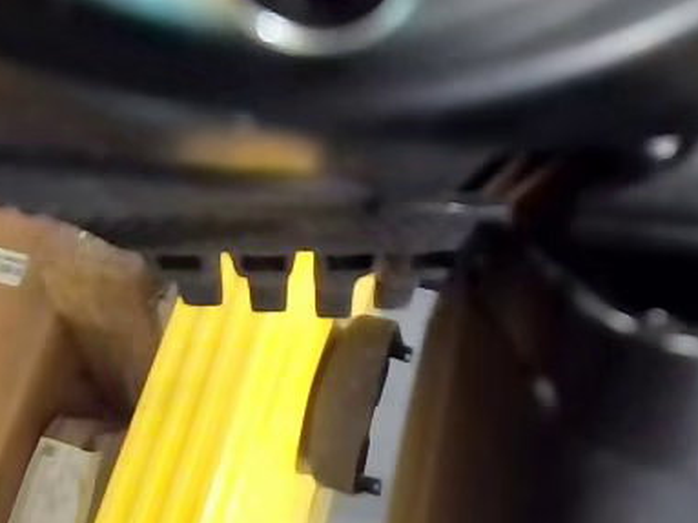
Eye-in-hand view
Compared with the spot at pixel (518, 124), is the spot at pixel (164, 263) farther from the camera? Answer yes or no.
Yes.
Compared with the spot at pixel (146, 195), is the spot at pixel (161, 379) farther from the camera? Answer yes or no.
Yes.
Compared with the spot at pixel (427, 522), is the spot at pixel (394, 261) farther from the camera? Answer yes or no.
Yes.
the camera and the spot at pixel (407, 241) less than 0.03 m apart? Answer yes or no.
No.
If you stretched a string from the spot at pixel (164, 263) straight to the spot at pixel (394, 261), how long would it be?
~0.039 m.
